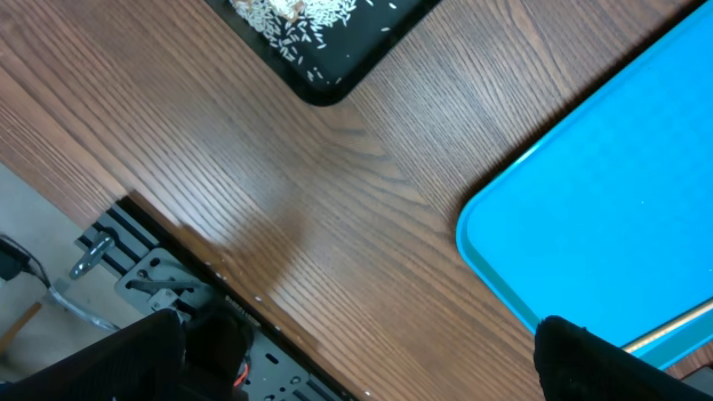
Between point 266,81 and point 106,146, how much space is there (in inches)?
6.23

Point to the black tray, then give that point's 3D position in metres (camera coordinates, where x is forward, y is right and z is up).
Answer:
[336, 62], at (0.307, -0.016, 0.115)

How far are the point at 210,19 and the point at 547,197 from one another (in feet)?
1.103

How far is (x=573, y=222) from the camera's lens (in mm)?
357

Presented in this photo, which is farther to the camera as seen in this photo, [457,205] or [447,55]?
[457,205]

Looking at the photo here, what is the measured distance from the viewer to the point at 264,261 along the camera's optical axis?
0.372 meters

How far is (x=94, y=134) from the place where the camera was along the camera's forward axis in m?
0.330

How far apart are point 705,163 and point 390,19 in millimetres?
323

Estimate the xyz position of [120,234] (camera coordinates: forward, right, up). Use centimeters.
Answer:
(34.2, -21.7, -3.1)

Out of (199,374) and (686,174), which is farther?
(686,174)

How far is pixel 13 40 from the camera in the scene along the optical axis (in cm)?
30.6

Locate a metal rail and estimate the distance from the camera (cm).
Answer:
[144,273], 33.8 cm

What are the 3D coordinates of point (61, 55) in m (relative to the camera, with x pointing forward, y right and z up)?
(0.309, -0.246, 0.121)

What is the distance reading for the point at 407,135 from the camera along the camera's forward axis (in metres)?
0.332

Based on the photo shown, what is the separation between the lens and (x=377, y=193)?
35.0cm

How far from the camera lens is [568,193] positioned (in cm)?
34.8

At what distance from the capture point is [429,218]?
0.358 meters

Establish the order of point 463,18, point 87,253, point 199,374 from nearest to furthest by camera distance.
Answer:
point 199,374 → point 463,18 → point 87,253
